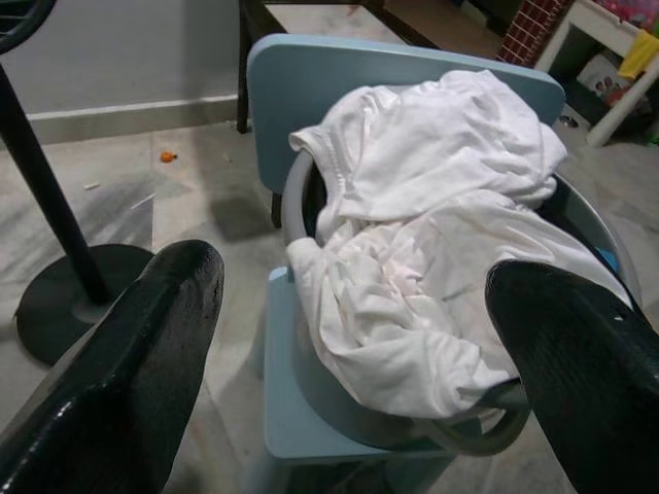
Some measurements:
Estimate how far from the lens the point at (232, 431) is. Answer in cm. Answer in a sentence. Its depth is about 80.2 cm.
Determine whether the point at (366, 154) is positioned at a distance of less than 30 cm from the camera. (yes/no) no
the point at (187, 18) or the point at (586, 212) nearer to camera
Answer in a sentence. The point at (586, 212) is closest.
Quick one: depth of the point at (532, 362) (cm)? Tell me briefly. About 8.5 cm.
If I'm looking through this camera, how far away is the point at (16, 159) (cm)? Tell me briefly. 58.3 cm, roughly.
